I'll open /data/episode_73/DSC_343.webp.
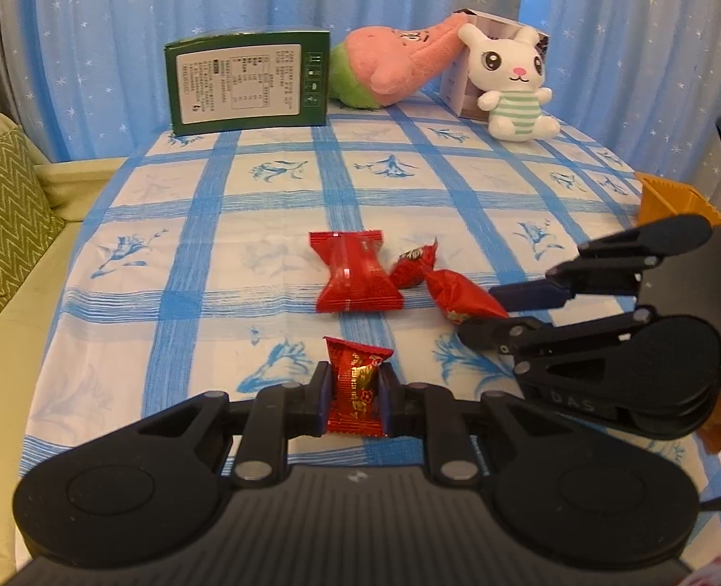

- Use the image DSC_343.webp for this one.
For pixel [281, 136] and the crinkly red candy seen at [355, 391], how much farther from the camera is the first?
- Something like 0.234 m.
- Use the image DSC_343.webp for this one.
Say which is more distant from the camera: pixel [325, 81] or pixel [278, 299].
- That's pixel [325, 81].
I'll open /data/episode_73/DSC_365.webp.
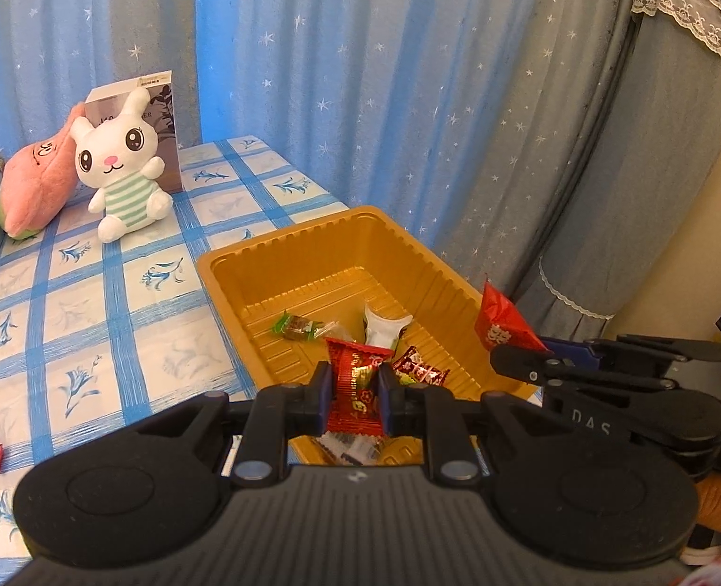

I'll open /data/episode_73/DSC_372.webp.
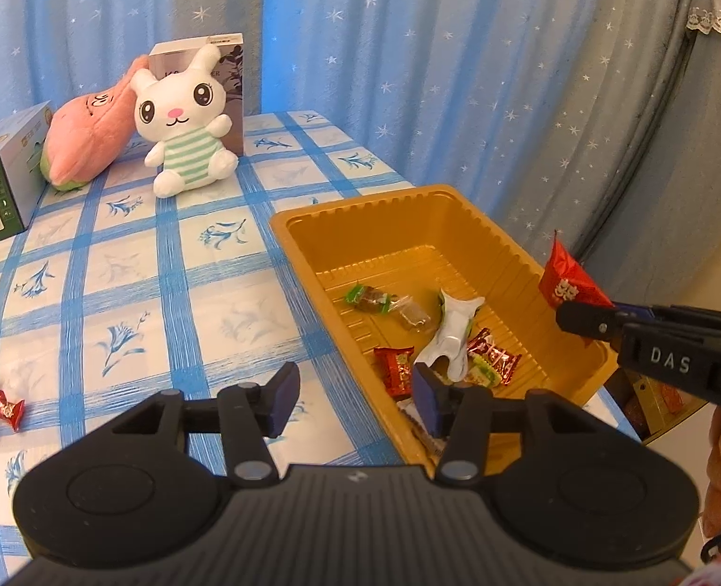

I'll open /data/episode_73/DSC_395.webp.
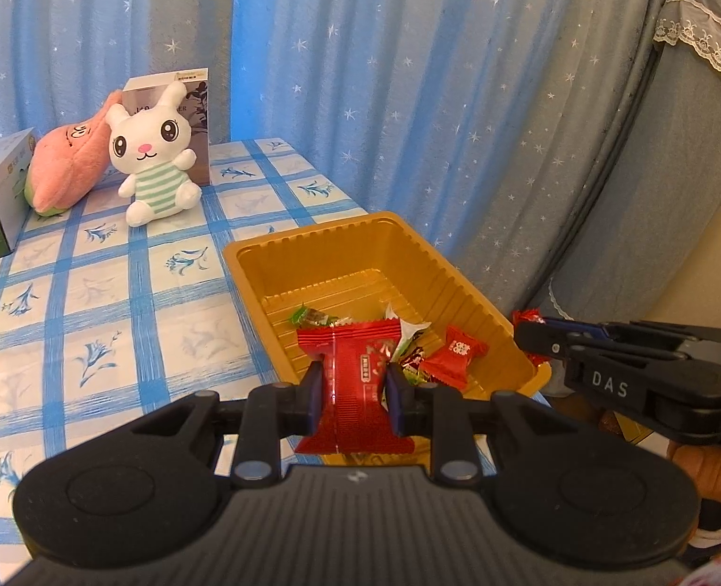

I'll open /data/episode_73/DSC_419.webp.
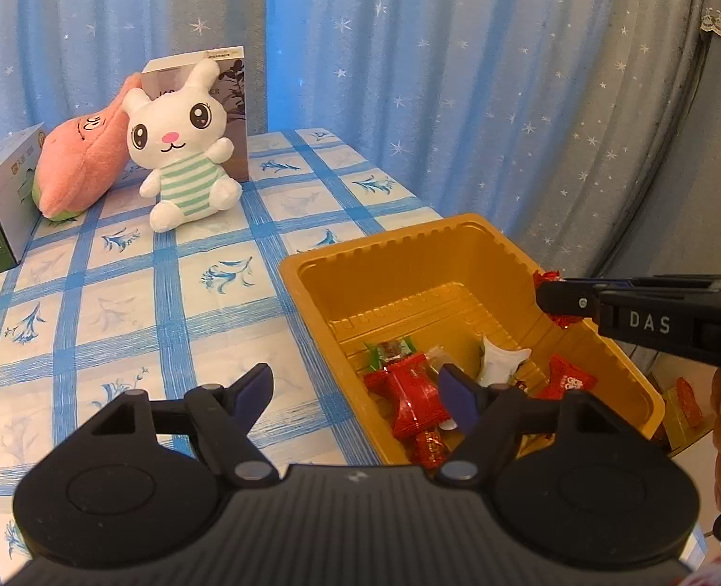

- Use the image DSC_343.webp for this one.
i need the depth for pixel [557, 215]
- About 0.320 m.
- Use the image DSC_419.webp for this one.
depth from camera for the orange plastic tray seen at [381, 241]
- About 0.292 m.
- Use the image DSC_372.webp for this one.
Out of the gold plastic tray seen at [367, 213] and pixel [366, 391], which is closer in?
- That would be pixel [366, 391].
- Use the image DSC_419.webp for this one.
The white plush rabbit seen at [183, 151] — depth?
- Maybe 0.322 m.
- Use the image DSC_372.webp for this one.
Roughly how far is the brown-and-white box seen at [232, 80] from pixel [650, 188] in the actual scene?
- Roughly 1.089 m.
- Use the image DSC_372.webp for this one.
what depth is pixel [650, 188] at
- Its depth is about 0.745 m.
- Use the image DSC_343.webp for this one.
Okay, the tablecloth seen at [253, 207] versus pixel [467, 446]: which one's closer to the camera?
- Pixel [467, 446], it seems.
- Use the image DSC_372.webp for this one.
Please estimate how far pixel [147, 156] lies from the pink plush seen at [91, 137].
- It comes to 0.114 m.
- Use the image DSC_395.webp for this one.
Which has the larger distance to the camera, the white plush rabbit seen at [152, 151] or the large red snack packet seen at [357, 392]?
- The white plush rabbit.
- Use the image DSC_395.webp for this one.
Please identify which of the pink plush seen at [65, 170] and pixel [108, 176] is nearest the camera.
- The pink plush seen at [65, 170] is nearer the lens.
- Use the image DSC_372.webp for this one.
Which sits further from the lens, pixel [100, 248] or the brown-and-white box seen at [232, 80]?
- The brown-and-white box seen at [232, 80] sits farther back.
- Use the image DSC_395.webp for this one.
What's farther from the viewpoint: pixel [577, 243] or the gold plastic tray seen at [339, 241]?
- I think pixel [577, 243].
